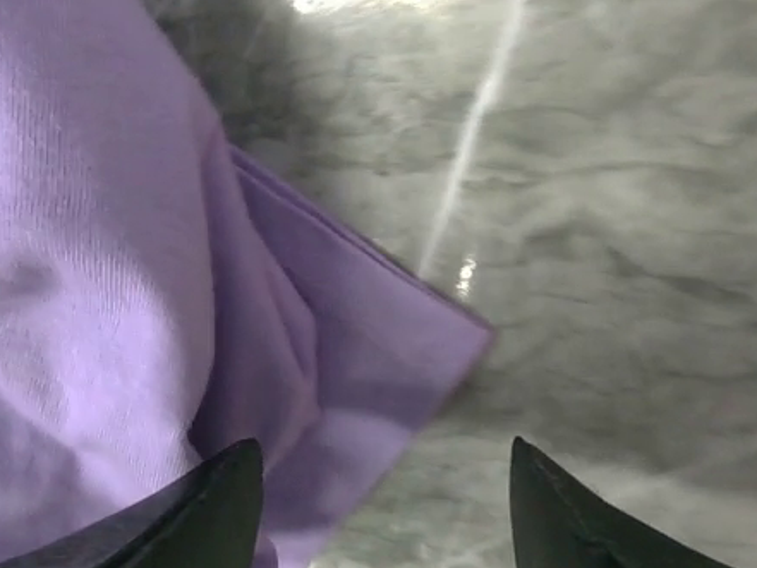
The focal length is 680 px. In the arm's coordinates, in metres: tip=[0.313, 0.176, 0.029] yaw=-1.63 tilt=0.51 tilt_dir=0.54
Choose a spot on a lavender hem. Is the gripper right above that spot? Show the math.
Lavender hem: at (344, 361)
Where the gripper would land: (404, 423)
Gap right in the image ≈ -0.014 m
Gap up in the image ≈ 0.016 m
Image right, in the arm's axes = (cos(yaw), sin(yaw)) = (cos(-1.63), sin(-1.63)) = (-0.059, -0.998)
Image up, in the arm's axes = (-sin(yaw), cos(yaw)) = (0.998, -0.059)
Move = gap right × image right + gap up × image up = -0.014 × (-0.059, -0.998) + 0.016 × (0.998, -0.059) = (0.017, 0.013) m
New position = tip + move = (0.313, 0.176) + (0.017, 0.013) = (0.330, 0.189) m
Length of the move = √(0.017² + 0.013²) = 0.021 m
Lined up (within 0.02 m)? 0.021 ≥ 0.02, so no
